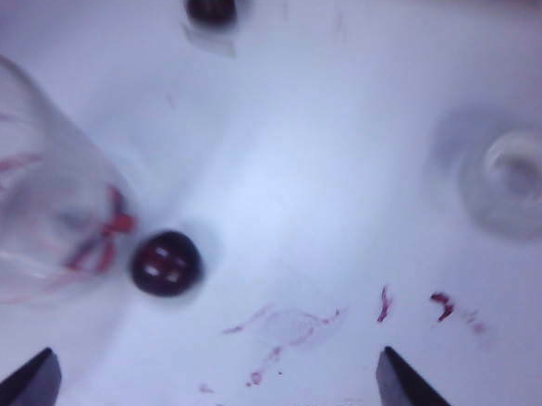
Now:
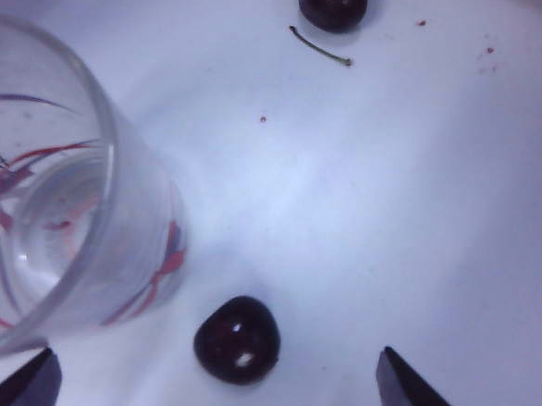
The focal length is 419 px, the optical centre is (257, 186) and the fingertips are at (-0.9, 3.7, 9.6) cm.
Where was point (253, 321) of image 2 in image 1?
[178, 249]
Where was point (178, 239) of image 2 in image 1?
[123, 204]
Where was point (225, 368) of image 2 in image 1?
[156, 285]
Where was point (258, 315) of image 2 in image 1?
[180, 243]
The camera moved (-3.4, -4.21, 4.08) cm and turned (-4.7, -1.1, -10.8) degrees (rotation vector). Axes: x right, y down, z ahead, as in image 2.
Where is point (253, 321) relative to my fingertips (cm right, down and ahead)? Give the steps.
In image 1: (178, 249)
Lens distortion: small
Corrected for the turn = (178, 249) rotated by (4.7, 1.1, 10.8) degrees = (180, 199)
Parallax in y = 199 − 321 = -122 px
Pixels from centre = 199 − 186 = 13 px
Depth = (focal length × move down − pixels from centre × move ahead) ÷ parallax = (419 × (-4.21) − 13 × 4.08) ÷ (-122) = (-1763.99 − 53.04) ÷ (-122) = -1817.03 ÷ (-122) = 14.9 cm
Right of the camera = (x − centre x) × depth ÷ focal length = (253 − 257) × 14.9 ÷ 419 = -0.1 cm
Down from the camera = (y − centre y) × depth ÷ focal length = (321 − 186) × 14.9 ÷ 419 = 4.8 cm
From the fingertips = (right, down, depth) − fingertips = (-0.1, 4.8, 14.9) − (-0.9, 3.7, 9.6) = (0.8, 1.1, 5.3) cm
Between the fingers? no
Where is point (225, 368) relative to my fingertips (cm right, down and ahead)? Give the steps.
In image 1: (156, 285)
Lens distortion: small
Corrected for the turn = (156, 285) rotated by (4.7, 1.1, 10.8) degrees = (153, 230)
Parallax in y = 230 − 368 = -138 px
Pixels from centre = 230 − 186 = 44 px
Depth = (focal length × move down − pixels from centre × move ahead) ÷ parallax = (419 × (-4.21) − 44 × 4.08) ÷ (-138) = (-1763.99 − 179.52) ÷ (-138) = -1943.51 ÷ (-138) = 14.1 cm
Right of the camera = (x − centre x) × depth ÷ focal length = (225 − 257) × 14.1 ÷ 419 = -1.1 cm
Down from the camera = (y − centre y) × depth ÷ focal length = (368 − 186) × 14.1 ÷ 419 = 6.1 cm
From the fingertips = (right, down, depth) − fingertips = (-1.1, 6.1, 14.1) − (-0.9, 3.7, 9.6) = (-0.2, 2.4, 4.5) cm
Between the fingers? no
